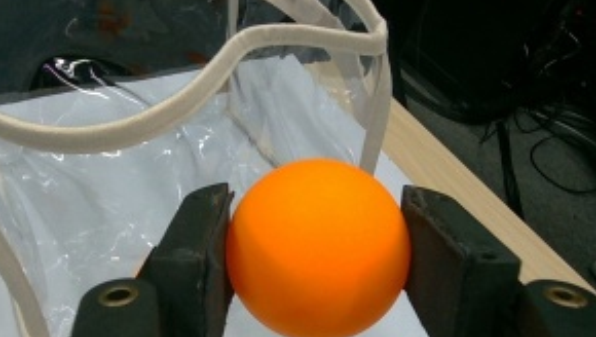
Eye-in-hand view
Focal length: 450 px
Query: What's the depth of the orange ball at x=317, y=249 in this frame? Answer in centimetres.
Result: about 8.1 cm
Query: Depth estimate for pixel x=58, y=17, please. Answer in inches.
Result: about 13.9 in
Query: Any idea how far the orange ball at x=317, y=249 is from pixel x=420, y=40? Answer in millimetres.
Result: about 1567 mm
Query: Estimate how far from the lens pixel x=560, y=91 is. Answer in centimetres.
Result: about 180.2 cm
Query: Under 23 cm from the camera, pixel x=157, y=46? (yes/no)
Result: no
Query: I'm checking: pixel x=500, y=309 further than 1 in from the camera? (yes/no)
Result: yes
